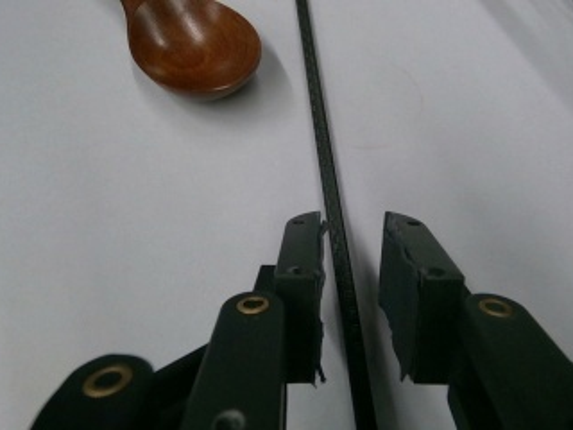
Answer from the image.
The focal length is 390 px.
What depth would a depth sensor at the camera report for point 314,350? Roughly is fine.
7 cm

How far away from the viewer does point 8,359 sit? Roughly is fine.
12 cm

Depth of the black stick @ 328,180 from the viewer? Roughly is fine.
13 cm

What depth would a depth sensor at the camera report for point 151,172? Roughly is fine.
14 cm

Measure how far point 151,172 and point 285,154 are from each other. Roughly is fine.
5 cm

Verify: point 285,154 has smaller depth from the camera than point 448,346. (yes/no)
No

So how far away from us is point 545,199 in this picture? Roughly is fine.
12 cm

